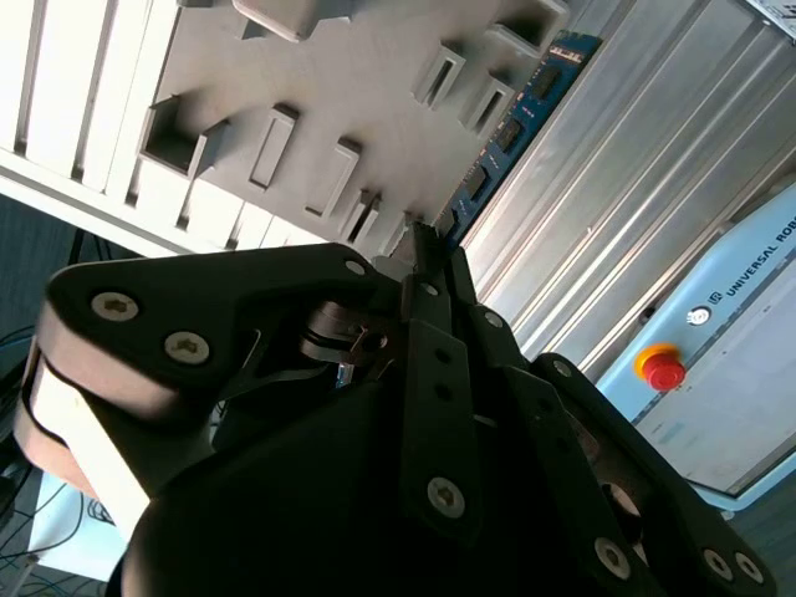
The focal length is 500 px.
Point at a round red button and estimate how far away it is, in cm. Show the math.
Position in the image: (659, 368)
Edge pixels: (653, 356), (675, 388)
Size in pixels = √((675 - 653)² + (388 - 356)²) = 39 px
True size ≈ 3.0 cm
Distance from the camera = focal length · true size / size in pixels = 500 · 3.0 / 39 = 38.5 cm
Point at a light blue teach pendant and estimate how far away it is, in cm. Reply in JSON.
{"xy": [746, 374], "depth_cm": 41.1}
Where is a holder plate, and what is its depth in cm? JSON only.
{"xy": [362, 75], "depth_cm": 31.5}
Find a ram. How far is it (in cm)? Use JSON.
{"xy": [516, 124], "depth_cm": 14.2}
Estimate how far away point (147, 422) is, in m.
0.072
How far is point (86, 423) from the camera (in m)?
0.072
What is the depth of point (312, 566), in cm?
5.8
